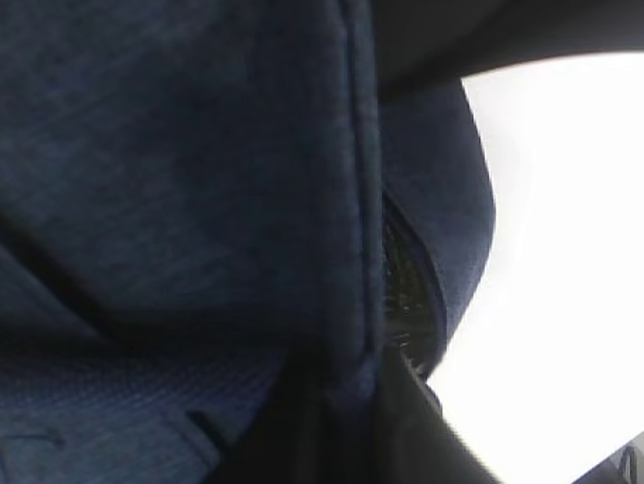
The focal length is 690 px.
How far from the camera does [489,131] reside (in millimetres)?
299

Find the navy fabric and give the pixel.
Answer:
(165, 112)

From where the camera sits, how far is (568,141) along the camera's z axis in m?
0.309

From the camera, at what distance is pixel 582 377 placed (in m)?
0.330

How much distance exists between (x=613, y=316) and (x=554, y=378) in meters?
0.041

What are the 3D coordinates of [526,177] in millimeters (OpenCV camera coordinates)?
(91, -29, 307)

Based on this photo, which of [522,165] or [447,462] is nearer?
[447,462]

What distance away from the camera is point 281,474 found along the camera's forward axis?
3.17 inches

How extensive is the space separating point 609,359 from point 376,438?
0.274 m

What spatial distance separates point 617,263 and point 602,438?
8.6 centimetres

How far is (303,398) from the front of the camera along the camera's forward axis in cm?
9.8

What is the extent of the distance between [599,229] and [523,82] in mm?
78

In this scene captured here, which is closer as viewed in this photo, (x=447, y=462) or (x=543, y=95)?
(x=447, y=462)

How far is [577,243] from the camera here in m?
0.319

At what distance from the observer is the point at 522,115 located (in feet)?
0.987

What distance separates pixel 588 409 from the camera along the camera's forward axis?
0.334 m

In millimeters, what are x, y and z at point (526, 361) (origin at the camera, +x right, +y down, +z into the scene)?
(94, 55, 322)
